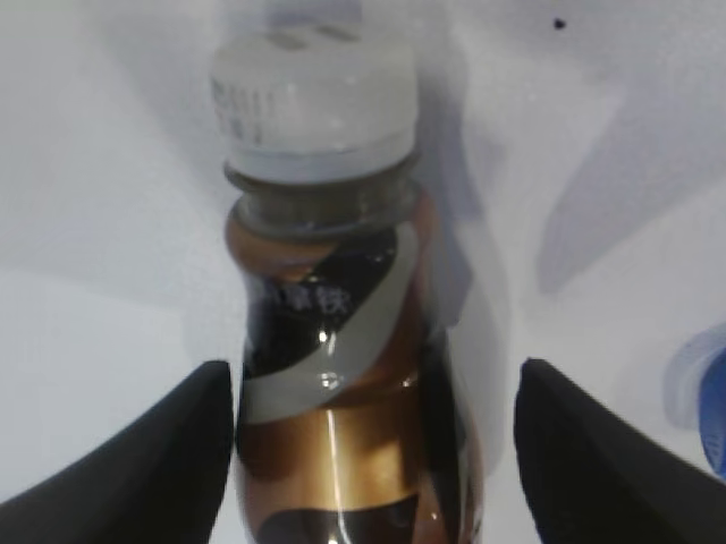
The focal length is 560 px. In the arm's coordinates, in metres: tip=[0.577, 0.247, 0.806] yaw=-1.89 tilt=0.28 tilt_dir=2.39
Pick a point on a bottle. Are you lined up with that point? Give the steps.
Bottle: pixel (359, 452)
Spot straight below the gripper: (374, 400)
Error right in the image ≈ -0.001 m
Error up in the image ≈ 0.008 m, after correcting for the viewing angle (in raw pixels, the point is below the landing spot)
Image right, in the arm's axes = (cos(yaw), sin(yaw)) = (cos(-1.89), sin(-1.89)) = (-0.314, -0.949)
Image up, in the arm's axes = (-sin(yaw), cos(yaw)) = (0.949, -0.314)
Move = error right * image right + error up * image up = -0.001 * (-0.314, -0.949) + 0.008 * (0.949, -0.314) = (0.008, -0.002) m
Goal = tip + move = (0.577, 0.247) + (0.008, -0.002) = (0.585, 0.245) m
Distance to move = sqrt(0.008^2 + (-0.002)^2) = 0.008 m
Lined up (within 0.02 m)? 0.008 < 0.02, so yes
